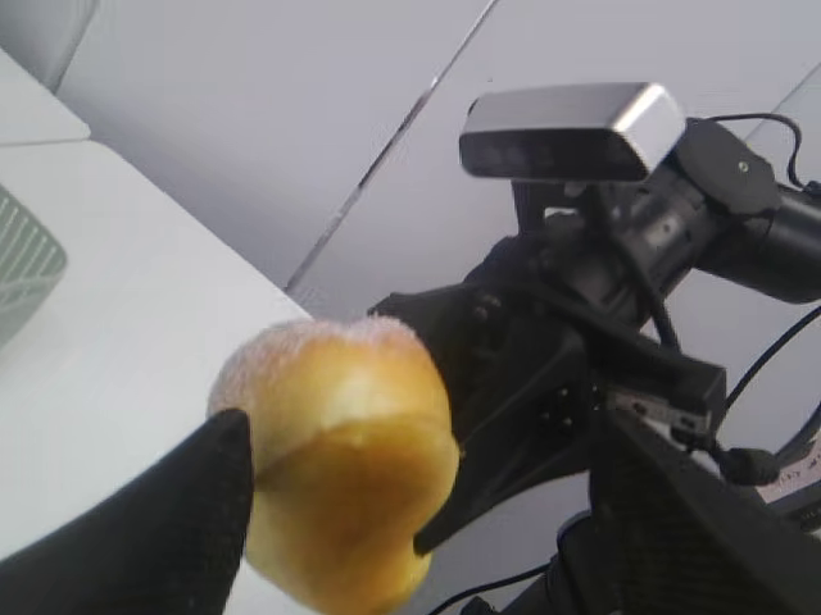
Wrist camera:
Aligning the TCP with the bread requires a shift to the left.
